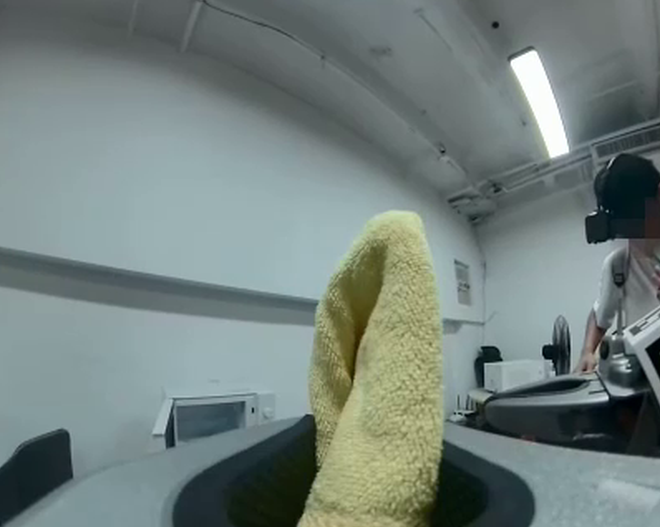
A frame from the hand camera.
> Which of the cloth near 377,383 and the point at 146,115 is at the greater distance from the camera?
the point at 146,115
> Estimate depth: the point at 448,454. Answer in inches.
about 2.5 in
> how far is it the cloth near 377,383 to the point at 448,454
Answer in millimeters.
about 36 mm
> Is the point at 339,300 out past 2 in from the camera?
yep
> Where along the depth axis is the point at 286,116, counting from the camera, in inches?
about 70.9 in
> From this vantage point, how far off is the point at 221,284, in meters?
about 1.233 m
